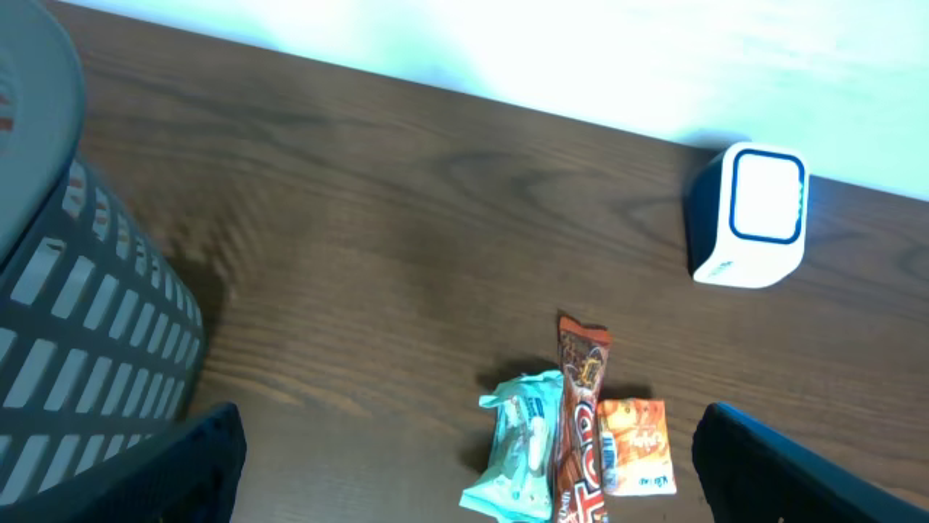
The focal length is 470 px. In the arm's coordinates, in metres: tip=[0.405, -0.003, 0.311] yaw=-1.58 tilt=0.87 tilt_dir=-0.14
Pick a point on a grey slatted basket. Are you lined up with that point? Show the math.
Grey slatted basket: pixel (102, 318)
Where the gripper would land if lowered vertically: (405, 453)
Gap right in the image ≈ -0.156 m
Gap up in the image ≈ 0.056 m
Image right, in the arm's axes = (cos(yaw), sin(yaw)) = (cos(-1.58), sin(-1.58)) = (-0.009, -1.000)
Image up, in the arm's axes = (-sin(yaw), cos(yaw)) = (1.000, -0.009)
Move = gap right × image right + gap up × image up = -0.156 × (-0.009, -1.000) + 0.056 × (1.000, -0.009) = (0.057, 0.155) m
New position = tip + move = (0.405, -0.003) + (0.057, 0.155) = (0.462, 0.152) m
Length of the move = √(0.057² + 0.155²) = 0.165 m
Lined up (within 0.02 m)? 0.165 ≥ 0.02, so no
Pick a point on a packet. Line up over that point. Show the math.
Packet: pixel (508, 494)
Where the gripper would land if lowered vertically: (405, 453)
Gap right in the image ≈ 0.076 m
Gap up in the image ≈ -0.028 m
Image right, in the arm's axes = (cos(yaw), sin(yaw)) = (cos(-1.58), sin(-1.58)) = (-0.009, -1.000)
Image up, in the arm's axes = (-sin(yaw), cos(yaw)) = (1.000, -0.009)
Move = gap right × image right + gap up × image up = 0.076 × (-0.009, -1.000) + (-0.028) × (1.000, -0.009) = (-0.029, -0.076) m
New position = tip + move = (0.405, -0.003) + (-0.029, -0.076) = (0.376, -0.079) m
Length of the move = √((-0.029)² + (-0.076)²) = 0.081 m
Lined up before the move (within 0.02 m)? 0.081 ≥ 0.02, so no
